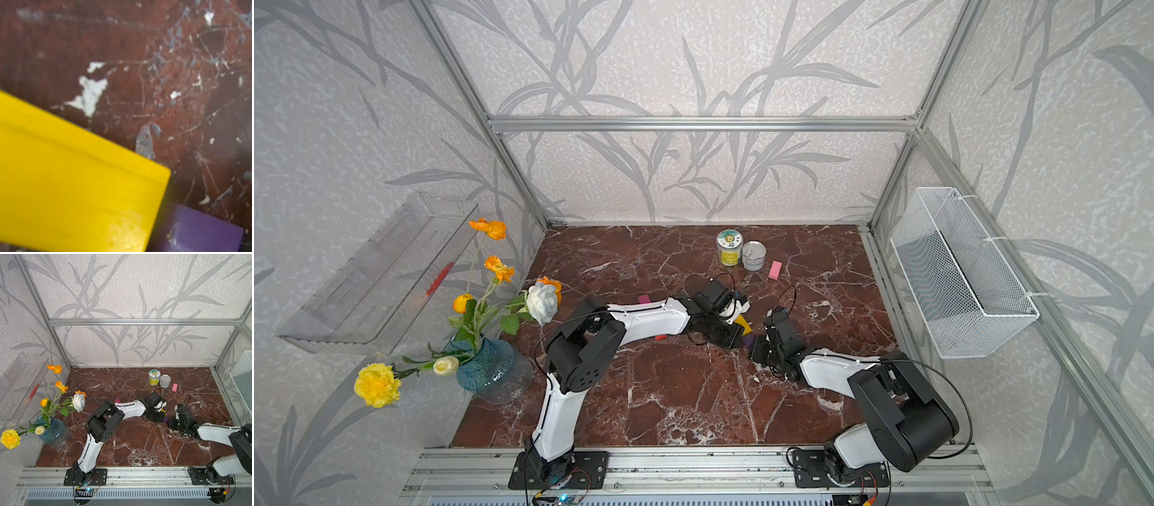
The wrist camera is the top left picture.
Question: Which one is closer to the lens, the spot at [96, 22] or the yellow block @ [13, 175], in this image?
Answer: yellow block @ [13, 175]

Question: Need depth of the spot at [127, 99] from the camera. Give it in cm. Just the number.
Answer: 9.1

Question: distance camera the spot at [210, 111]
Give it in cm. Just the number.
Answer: 10.3

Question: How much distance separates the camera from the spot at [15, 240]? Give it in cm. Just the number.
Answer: 6.4

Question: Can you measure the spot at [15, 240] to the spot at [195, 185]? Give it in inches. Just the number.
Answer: 2.4

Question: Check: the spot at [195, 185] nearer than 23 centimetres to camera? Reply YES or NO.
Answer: YES.

